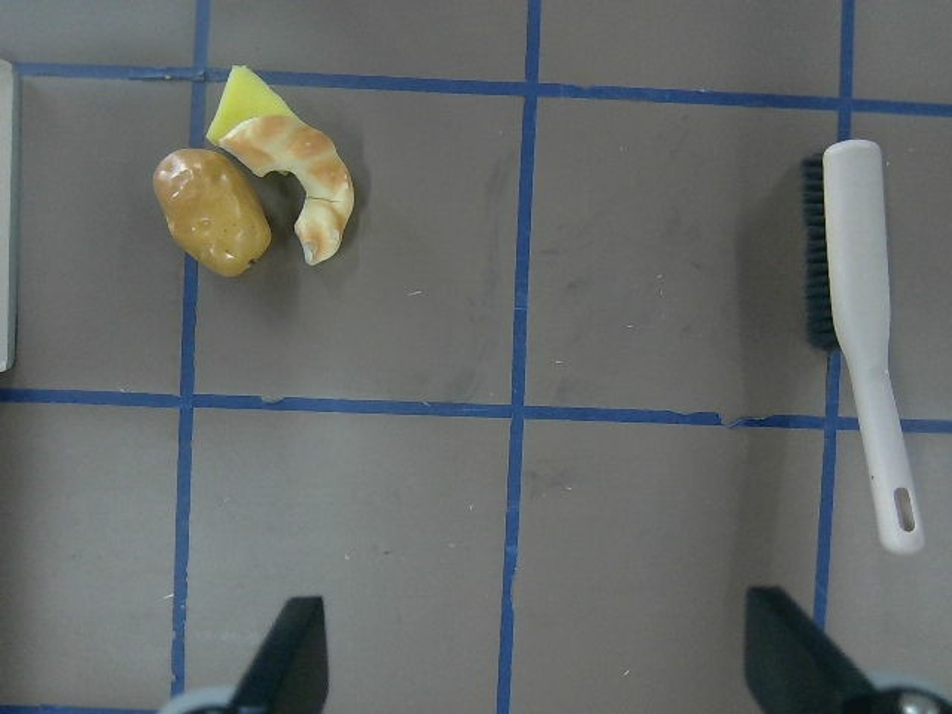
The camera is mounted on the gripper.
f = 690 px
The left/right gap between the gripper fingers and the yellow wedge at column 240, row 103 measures 176 millimeters to the left.
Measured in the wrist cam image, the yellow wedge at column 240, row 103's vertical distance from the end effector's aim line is 198 millimeters up.
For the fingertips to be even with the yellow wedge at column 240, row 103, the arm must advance 326 millimeters.
